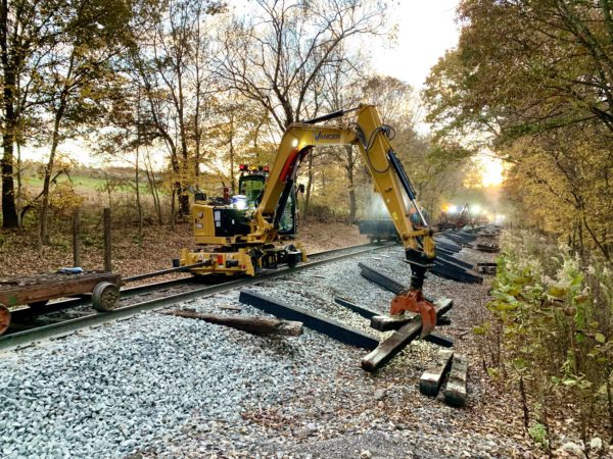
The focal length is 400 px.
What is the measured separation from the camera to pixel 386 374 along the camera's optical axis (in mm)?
5496

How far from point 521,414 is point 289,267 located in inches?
333

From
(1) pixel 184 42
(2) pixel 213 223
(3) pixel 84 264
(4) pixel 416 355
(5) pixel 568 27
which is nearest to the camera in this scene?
(4) pixel 416 355

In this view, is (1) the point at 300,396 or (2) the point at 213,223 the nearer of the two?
(1) the point at 300,396

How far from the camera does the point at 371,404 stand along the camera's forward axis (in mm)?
4570

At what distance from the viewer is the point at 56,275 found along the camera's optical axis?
7.02m

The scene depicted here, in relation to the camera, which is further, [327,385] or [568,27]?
[568,27]

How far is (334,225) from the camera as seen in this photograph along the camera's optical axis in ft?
105

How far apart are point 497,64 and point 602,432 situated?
27.2ft

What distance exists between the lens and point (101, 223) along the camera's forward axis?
60.6ft

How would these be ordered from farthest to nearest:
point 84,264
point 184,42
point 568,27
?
point 184,42, point 84,264, point 568,27

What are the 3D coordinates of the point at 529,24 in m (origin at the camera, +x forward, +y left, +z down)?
(8.61, -4.75, -4.36)

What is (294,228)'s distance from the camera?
42.1 ft

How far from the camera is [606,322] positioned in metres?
6.20

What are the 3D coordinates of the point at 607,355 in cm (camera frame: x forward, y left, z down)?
(513, -381, 160)

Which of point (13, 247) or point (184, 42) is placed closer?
point (13, 247)

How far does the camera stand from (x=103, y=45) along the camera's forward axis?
48.4 ft

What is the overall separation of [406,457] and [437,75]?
22.1m

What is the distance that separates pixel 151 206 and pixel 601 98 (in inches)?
816

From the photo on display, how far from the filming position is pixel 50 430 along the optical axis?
3.46m

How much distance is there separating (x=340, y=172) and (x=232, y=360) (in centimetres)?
2953

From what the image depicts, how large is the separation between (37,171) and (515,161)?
66.4 ft

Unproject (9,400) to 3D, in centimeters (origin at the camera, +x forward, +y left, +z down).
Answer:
(364, 267, 154)
